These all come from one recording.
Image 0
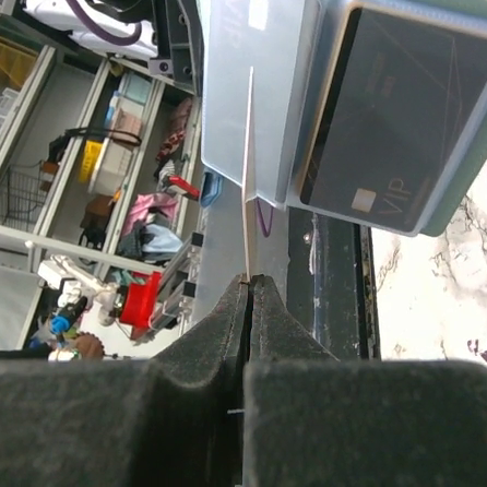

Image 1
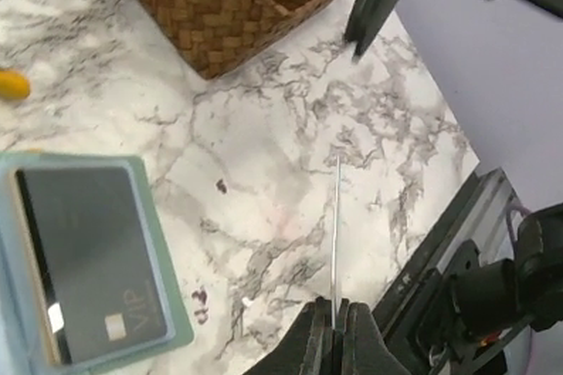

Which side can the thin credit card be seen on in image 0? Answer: right
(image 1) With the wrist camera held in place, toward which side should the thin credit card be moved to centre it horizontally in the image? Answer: right
